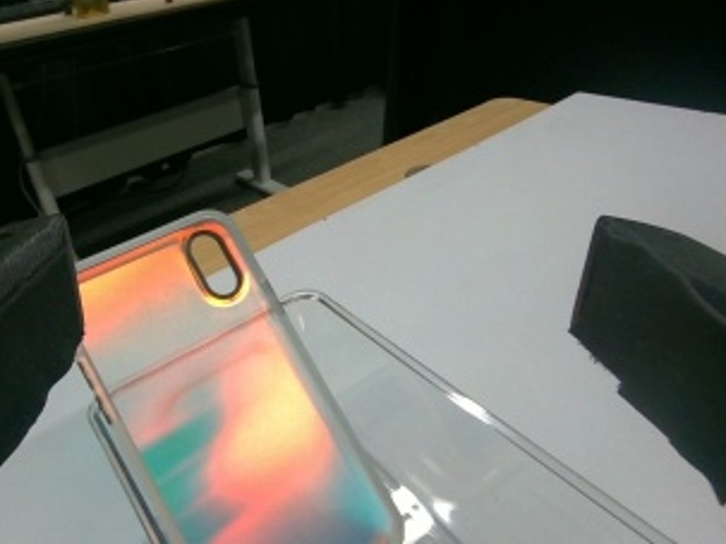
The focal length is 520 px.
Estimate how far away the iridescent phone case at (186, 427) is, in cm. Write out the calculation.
Real size ~ 7.7 cm
Opposite edges: (115, 464), (312, 365)
Apparent size = sqrt((312 - 115)**2 + (464 - 365)**2) = 220 px
Depth = focal length * real size / apparent size = 520 * 7.7 / 220 = 18.2 cm
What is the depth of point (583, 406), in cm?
23.9
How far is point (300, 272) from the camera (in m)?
0.352
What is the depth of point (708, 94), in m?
0.848
